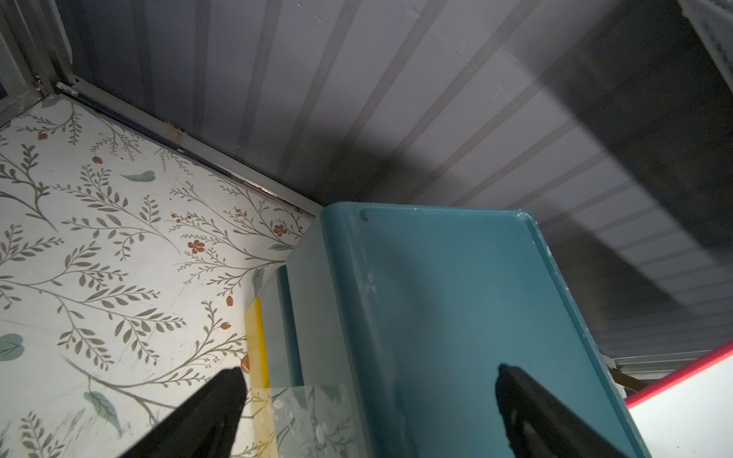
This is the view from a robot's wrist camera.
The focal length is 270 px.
| the cabinet at (461, 300) depth estimate | 5.3 inches. |
| the cabinet at (461, 300) to pixel (176, 302) dist | 10.4 inches. |
| distant one of pixel (315, 338), pixel (327, 145) | Pixel (327, 145). |
| proximity winner pixel (196, 125) vs pixel (132, 150) | Pixel (132, 150). |
| pixel (176, 302) range from camera | 10.2 inches. |
| camera-to-pixel (223, 79) distance | 11.3 inches. |
| pixel (214, 121) observed depth | 13.0 inches. |
